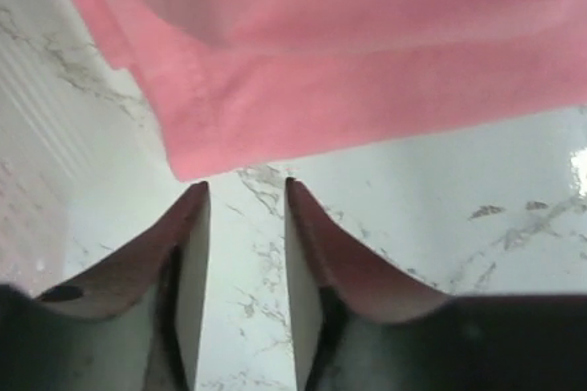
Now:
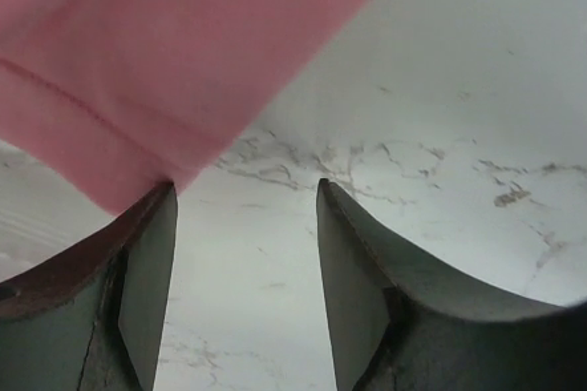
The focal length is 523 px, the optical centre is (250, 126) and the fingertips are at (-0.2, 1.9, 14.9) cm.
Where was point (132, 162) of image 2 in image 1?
[211, 145]
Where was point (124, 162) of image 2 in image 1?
[206, 143]
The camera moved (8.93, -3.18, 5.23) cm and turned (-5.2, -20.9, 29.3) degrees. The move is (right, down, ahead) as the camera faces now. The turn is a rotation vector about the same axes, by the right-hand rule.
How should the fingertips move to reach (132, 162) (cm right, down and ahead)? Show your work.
Same point in image 1: (211, 145)
Lens distortion: small
With the camera's turn undone = (211, 145) rotated by (5.2, 20.9, -29.3) degrees = (401, 67)
Parallax in x = 401 - 132 = 269 px
Pixels from centre = 401 - 250 = 151 px
Depth = (focal length · move right - pixels from centre · move ahead) / parallax = (523 · 8.93 - 151 · 5.23) / 269 = (4670.39 - 789.73) / 269 = 3880.66 / 269 = 14.4 cm
Right of the camera = (x - centre x) · depth / focal length = (132 - 250) · 14.4 / 523 = -3.2 cm
Down from the camera = (y - centre y) · depth / focal length = (162 - 126) · 14.4 / 523 = 1.0 cm
Offset = (right, down, depth) - fingertips = (-3.2, 1.0, 14.4) - (-0.2, 1.9, 14.9) = (-3.0, -0.9, -0.5) cm
Would closing now pinch that exact spot? maybe
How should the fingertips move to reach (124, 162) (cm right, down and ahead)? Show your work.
Same point in image 1: (206, 143)
Lens distortion: small
With the camera's turn undone = (206, 143) rotated by (5.2, 20.9, -29.3) degrees = (395, 67)
Parallax in x = 395 - 124 = 271 px
Pixels from centre = 395 - 250 = 145 px
Depth = (focal length · move right - pixels from centre · move ahead) / parallax = (523 · 8.93 - 145 · 5.23) / 271 = (4670.39 - 758.35) / 271 = 3912.04 / 271 = 14.4 cm
Right of the camera = (x - centre x) · depth / focal length = (124 - 250) · 14.4 / 523 = -3.5 cm
Down from the camera = (y - centre y) · depth / focal length = (162 - 126) · 14.4 / 523 = 1.0 cm
Offset = (right, down, depth) - fingertips = (-3.5, 1.0, 14.4) - (-0.2, 1.9, 14.9) = (-3.3, -0.9, -0.5) cm
Would closing now pinch that exact spot? maybe
